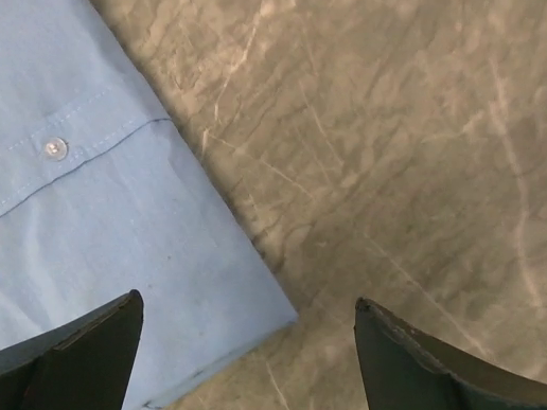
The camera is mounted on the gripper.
Is the blue cloth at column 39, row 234 on the gripper's right or left side?
[A] left [B] right
[A]
What's the distance to the blue cloth from the camera position?
[A] 12.0 inches [B] 8.3 inches
[B]
